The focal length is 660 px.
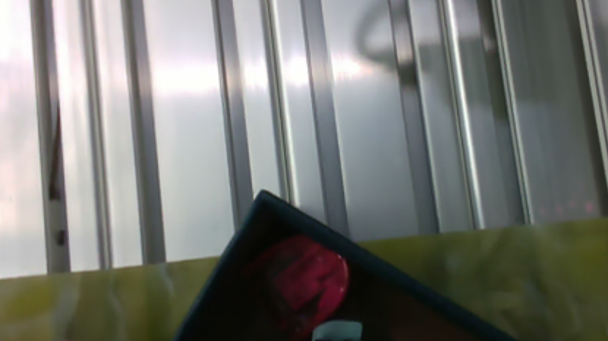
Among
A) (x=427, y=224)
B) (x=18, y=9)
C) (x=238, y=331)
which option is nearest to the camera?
(x=238, y=331)

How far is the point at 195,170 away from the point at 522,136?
145 mm

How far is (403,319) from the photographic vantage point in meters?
0.26

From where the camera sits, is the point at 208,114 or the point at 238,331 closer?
the point at 238,331

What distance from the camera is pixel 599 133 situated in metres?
0.29

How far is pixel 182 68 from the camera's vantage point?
30.1 centimetres

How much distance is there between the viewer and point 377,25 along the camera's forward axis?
29.8 cm

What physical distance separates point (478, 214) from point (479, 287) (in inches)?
1.24

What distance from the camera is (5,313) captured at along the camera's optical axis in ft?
0.94

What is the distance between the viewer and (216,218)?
0.954ft

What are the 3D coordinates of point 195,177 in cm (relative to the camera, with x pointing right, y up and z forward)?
(-4.7, -0.3, 29.4)

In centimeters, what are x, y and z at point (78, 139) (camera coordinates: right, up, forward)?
(-9.8, 1.3, 29.8)

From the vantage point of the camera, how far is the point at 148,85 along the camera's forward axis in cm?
30.0

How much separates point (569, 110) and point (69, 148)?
0.22 m

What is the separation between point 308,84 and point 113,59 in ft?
0.29

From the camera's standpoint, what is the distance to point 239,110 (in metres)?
0.30

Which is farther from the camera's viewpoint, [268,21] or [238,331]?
[268,21]

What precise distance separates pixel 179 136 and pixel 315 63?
6.9cm

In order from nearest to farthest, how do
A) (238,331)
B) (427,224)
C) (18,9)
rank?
1. (238,331)
2. (427,224)
3. (18,9)

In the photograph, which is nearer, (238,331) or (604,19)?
(238,331)

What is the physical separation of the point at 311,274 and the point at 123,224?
0.286ft

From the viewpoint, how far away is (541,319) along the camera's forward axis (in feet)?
0.91

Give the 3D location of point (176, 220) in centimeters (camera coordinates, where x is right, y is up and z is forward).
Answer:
(-5.5, -2.2, 29.2)
